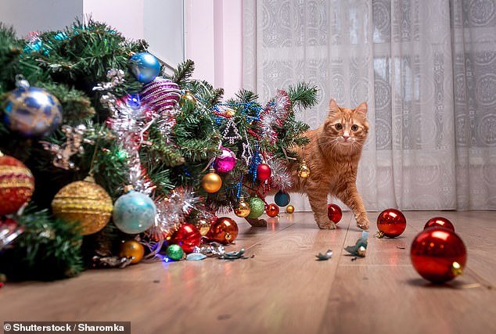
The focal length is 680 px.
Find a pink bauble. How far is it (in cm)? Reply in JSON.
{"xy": [160, 95], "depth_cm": 121.4}
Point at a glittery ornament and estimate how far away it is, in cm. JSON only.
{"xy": [84, 205], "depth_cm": 97.5}
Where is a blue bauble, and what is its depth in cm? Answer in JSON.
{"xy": [32, 112], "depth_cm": 91.6}
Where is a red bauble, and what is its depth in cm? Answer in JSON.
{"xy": [438, 254], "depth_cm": 91.1}
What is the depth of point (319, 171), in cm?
171.0
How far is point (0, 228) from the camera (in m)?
0.897
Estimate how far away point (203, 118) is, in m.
1.316
